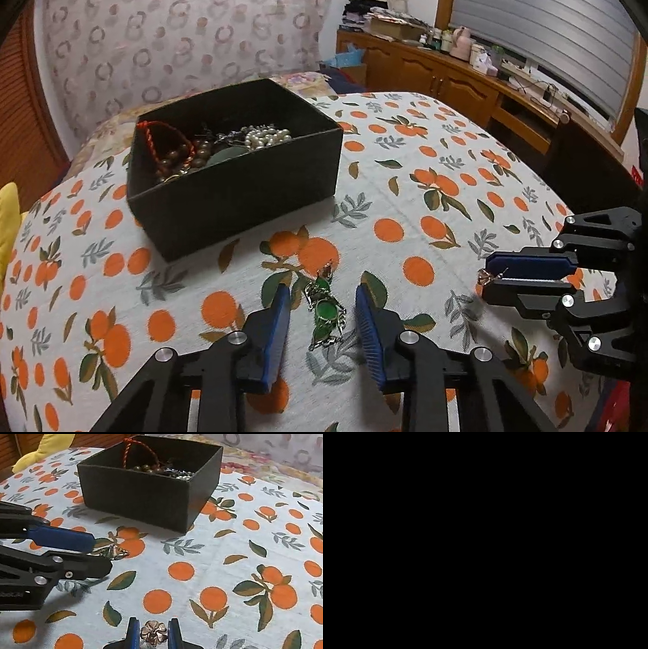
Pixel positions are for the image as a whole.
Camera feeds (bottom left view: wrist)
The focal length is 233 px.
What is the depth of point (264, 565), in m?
0.189
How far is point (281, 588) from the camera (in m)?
0.171
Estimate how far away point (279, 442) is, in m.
1.546
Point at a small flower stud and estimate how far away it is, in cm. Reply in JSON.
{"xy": [154, 632], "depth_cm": 12.6}
